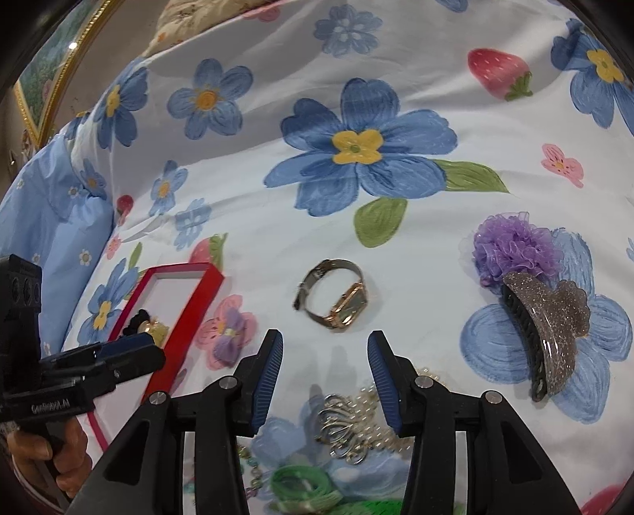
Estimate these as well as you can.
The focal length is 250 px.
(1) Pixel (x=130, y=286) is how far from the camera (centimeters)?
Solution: Somewhere near 37.9 centimeters.
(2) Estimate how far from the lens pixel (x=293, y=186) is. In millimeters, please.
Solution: About 328 millimeters from the camera.
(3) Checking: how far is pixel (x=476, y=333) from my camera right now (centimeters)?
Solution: It's about 13.8 centimeters away.
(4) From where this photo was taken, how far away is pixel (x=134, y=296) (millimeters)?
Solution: 337 millimeters, roughly.
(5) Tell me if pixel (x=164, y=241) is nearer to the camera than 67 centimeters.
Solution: yes
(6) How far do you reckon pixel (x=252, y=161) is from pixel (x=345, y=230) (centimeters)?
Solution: 25.5 centimeters or so.
